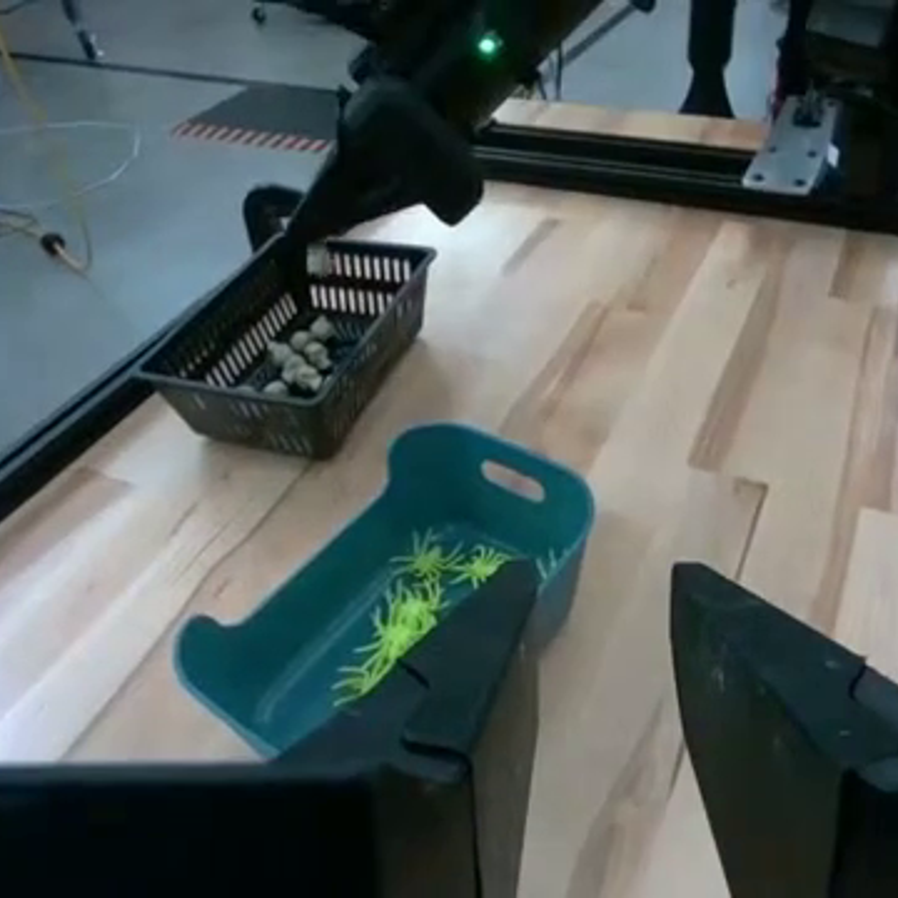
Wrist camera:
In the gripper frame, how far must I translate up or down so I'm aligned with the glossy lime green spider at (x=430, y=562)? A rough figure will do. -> Down by 12 cm.
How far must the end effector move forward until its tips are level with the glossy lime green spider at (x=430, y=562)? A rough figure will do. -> Roughly 23 cm.
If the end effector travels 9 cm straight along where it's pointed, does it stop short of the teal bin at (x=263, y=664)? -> Yes.
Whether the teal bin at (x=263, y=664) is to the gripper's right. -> No.
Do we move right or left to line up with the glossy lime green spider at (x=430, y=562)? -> Left.
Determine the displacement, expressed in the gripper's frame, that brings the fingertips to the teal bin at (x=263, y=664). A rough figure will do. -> Left by 12 cm, down by 13 cm, forward by 18 cm.
